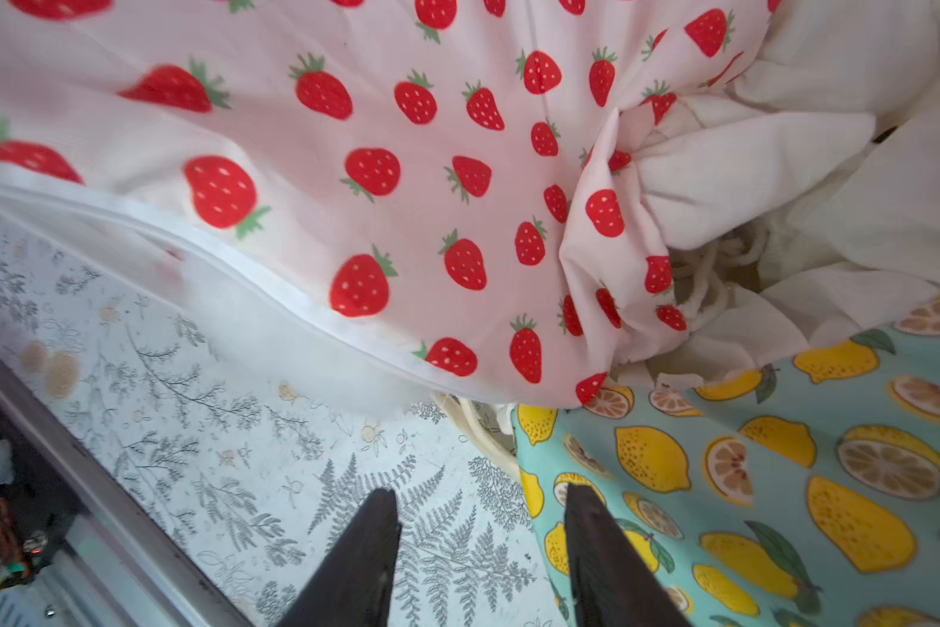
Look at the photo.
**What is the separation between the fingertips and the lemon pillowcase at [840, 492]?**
0.096 metres

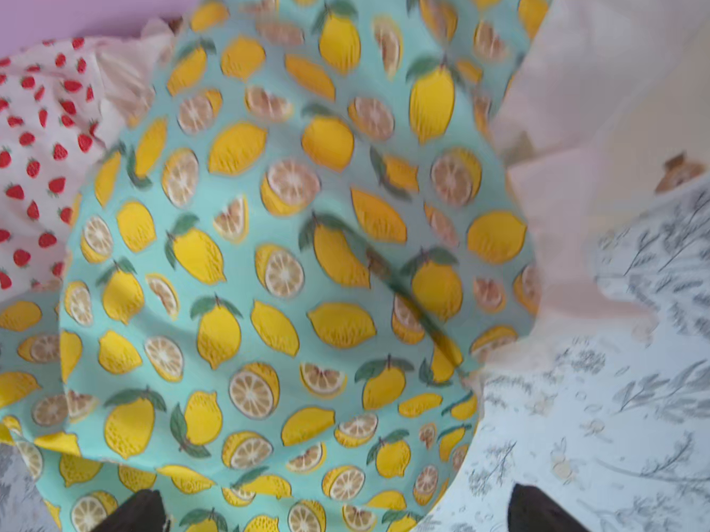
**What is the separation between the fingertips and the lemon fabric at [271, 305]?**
0.070 metres

